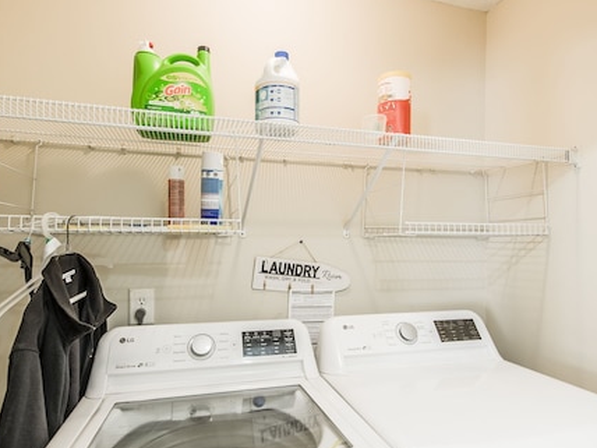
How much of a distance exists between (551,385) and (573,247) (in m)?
0.52

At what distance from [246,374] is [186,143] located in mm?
779

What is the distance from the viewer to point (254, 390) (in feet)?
3.81

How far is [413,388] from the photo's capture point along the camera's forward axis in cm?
113

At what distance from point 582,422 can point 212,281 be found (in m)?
1.15

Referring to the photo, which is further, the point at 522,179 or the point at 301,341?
the point at 522,179

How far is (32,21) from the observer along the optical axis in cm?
133

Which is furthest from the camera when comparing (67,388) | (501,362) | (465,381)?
(501,362)

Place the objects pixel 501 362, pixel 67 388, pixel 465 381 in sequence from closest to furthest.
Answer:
pixel 67 388, pixel 465 381, pixel 501 362

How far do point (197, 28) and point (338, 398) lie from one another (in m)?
1.36

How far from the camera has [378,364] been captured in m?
1.32

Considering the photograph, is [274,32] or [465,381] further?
[274,32]

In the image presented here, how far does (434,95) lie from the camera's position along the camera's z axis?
1.79 meters

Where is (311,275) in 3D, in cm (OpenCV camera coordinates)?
(5, 21, 156)

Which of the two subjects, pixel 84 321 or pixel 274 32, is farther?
pixel 274 32

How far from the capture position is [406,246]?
1.70 m

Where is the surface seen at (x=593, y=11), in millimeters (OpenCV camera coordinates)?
(993, -711, 1377)

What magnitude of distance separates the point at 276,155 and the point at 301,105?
229 millimetres

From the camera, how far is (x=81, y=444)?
2.73 feet

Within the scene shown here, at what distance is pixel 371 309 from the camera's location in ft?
5.35

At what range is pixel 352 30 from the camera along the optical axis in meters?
1.68

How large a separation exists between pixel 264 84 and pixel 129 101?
55cm

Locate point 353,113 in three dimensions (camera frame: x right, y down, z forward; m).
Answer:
(0.22, -0.45, 1.65)
